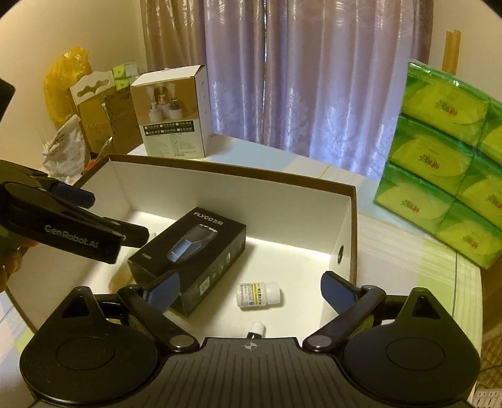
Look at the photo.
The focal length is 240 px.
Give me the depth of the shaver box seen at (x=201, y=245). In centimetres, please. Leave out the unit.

25.0

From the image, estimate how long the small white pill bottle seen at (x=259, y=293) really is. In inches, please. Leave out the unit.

1.9

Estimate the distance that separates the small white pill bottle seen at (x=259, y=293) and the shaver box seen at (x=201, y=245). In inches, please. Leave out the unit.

3.2

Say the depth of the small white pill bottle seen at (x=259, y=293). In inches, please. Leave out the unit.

9.6

